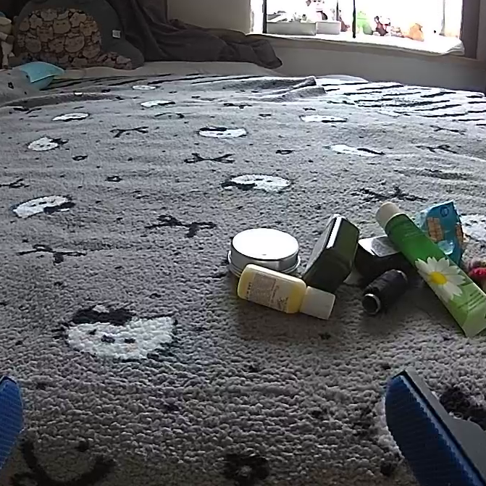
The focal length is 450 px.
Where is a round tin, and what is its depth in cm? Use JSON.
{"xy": [265, 251], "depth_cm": 41.6}
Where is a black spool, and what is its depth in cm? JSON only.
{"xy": [384, 290], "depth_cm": 36.6}
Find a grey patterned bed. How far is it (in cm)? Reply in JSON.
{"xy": [135, 190], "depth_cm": 63.6}
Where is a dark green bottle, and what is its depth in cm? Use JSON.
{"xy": [334, 251], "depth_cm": 37.2}
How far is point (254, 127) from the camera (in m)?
0.87
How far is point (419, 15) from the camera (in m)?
2.10
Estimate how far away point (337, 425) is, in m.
0.28
